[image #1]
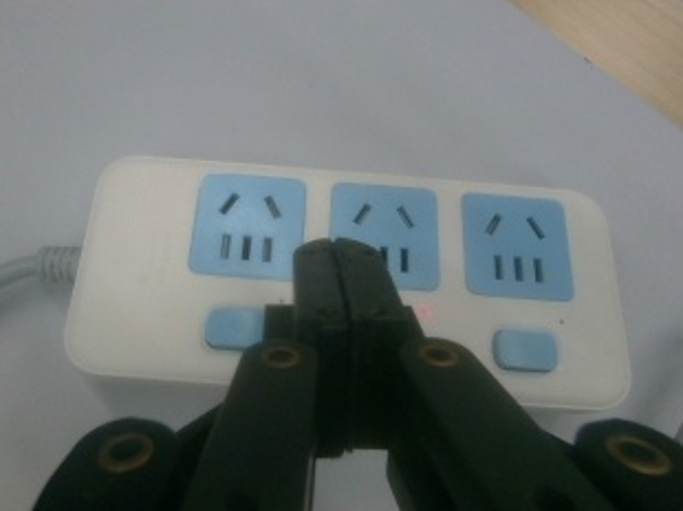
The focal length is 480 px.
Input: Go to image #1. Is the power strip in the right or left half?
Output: right
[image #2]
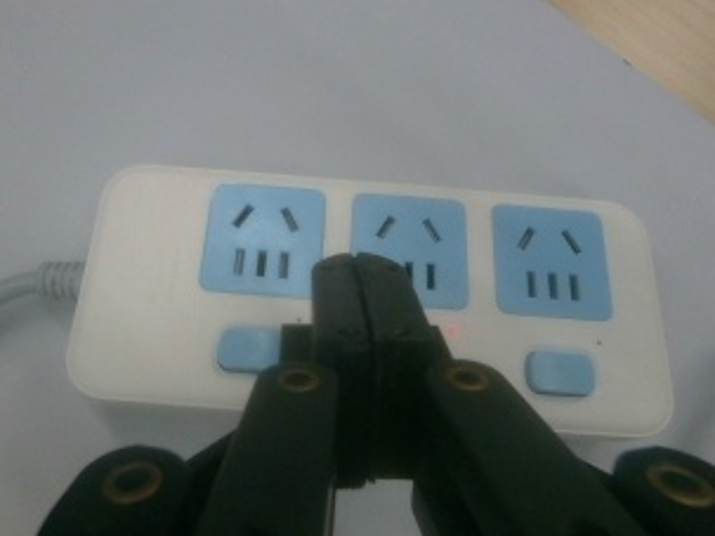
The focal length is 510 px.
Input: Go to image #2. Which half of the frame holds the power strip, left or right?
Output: right
